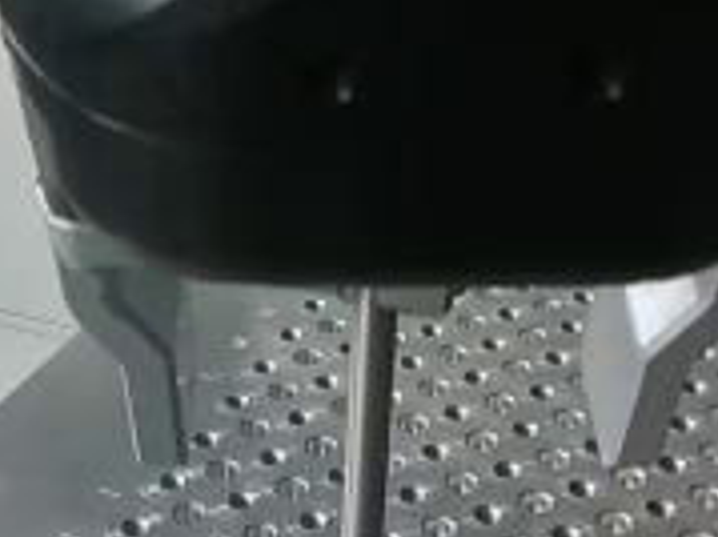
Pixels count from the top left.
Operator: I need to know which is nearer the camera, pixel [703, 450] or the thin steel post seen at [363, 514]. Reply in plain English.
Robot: Of pixel [703, 450] and the thin steel post seen at [363, 514], nearest the camera position is the thin steel post seen at [363, 514].
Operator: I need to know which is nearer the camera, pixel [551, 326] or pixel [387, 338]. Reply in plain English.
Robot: Of pixel [551, 326] and pixel [387, 338], nearest the camera position is pixel [387, 338].
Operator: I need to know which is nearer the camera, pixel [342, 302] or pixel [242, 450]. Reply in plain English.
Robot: Of pixel [342, 302] and pixel [242, 450], nearest the camera position is pixel [242, 450].
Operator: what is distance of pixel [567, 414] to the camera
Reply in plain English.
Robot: Pixel [567, 414] sits 35 cm from the camera.
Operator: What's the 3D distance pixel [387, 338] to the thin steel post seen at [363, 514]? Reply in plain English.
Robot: The real-world distance between pixel [387, 338] and the thin steel post seen at [363, 514] is approximately 4 cm.
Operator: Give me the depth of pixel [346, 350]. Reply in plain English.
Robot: The estimated depth of pixel [346, 350] from the camera is 38 cm.
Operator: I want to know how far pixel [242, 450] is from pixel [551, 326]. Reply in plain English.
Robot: Pixel [242, 450] and pixel [551, 326] sit about 12 cm from each other.
